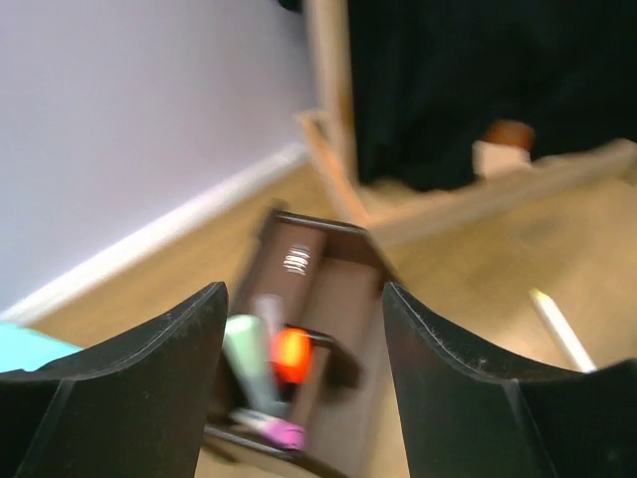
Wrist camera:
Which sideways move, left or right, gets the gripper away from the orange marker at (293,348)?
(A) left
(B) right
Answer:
(B)
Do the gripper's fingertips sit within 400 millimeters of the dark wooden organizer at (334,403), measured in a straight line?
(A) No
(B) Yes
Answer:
(B)
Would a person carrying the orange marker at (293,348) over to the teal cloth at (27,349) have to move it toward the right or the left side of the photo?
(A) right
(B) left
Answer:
(B)
